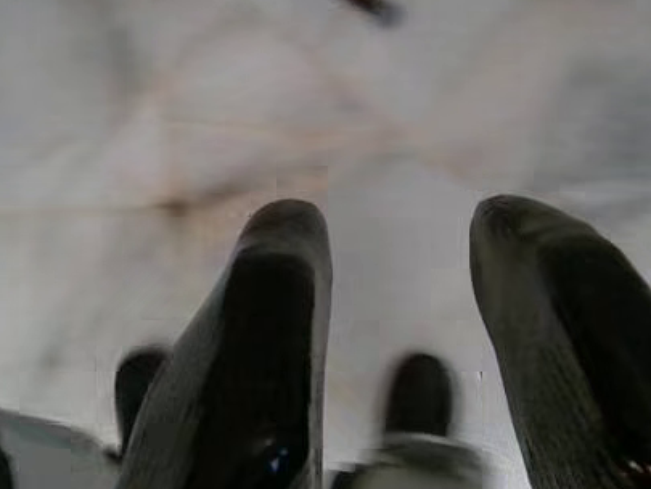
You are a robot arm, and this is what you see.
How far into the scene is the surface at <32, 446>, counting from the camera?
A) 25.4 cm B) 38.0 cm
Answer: B
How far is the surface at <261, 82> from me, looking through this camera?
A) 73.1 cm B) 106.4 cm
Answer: A
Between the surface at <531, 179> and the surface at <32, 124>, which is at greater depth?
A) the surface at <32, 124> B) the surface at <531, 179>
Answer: A
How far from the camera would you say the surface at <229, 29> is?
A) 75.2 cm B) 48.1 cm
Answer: A
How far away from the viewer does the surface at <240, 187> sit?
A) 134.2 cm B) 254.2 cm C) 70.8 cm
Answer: C
